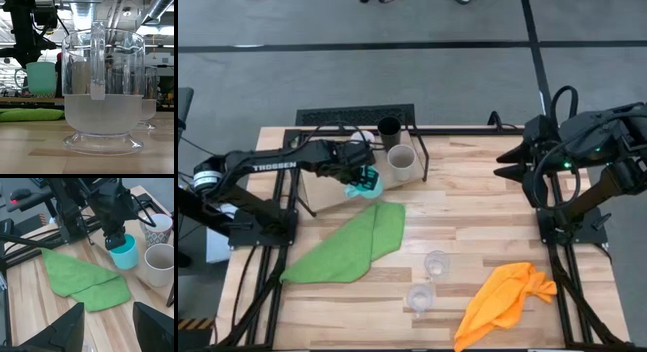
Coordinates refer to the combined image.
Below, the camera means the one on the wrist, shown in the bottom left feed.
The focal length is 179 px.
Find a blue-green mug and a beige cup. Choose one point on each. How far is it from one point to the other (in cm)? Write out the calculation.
Blue-green mug: at (124, 253), depth ≈ 52.6 cm
Beige cup: at (161, 263), depth ≈ 52.0 cm
Gap across the image ≈ 10.9 cm
Depth gap = 52.6 - 52.0 = 0.6 cm
Straight-line distance = sqrt(gap across the image^2 + depth gap^2) = sqrt(10.9^2 + 0.6^2) = 10.9 cm
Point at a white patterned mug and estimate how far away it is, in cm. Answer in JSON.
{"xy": [157, 227], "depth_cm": 55.2}
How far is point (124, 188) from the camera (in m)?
0.386
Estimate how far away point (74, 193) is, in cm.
68.2
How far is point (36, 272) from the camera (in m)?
0.772
